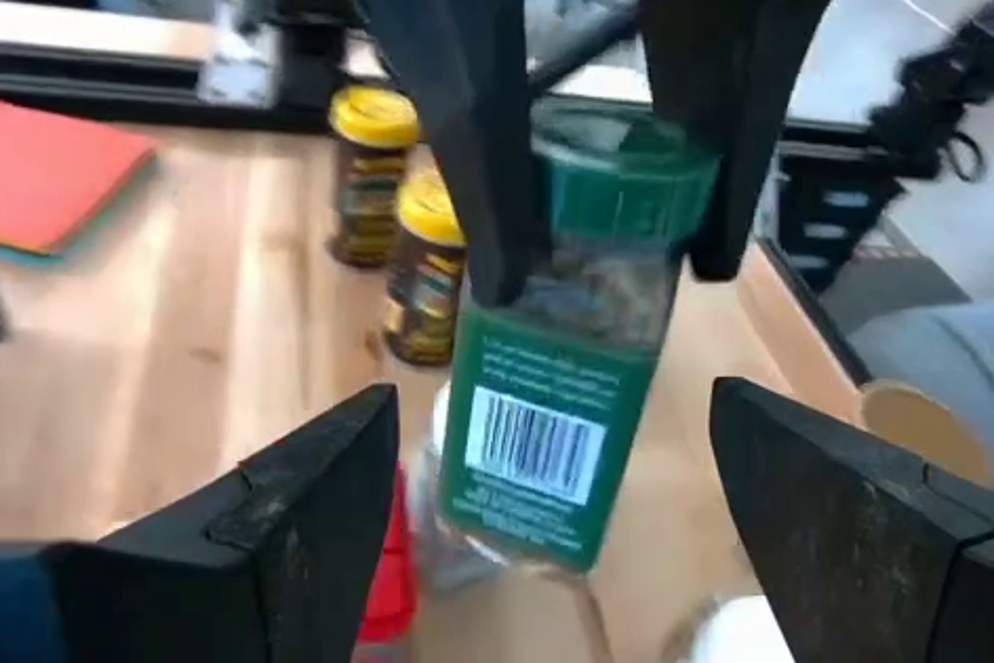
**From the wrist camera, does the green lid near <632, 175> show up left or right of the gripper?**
I'd say right.

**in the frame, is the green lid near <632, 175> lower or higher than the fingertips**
The green lid near <632, 175> is higher in the frame.

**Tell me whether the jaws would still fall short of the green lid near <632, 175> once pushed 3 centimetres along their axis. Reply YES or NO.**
NO

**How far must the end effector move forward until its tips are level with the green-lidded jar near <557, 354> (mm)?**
Looks like 26 millimetres.

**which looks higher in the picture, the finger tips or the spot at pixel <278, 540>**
In the picture, the finger tips appear higher than the spot at pixel <278, 540>.

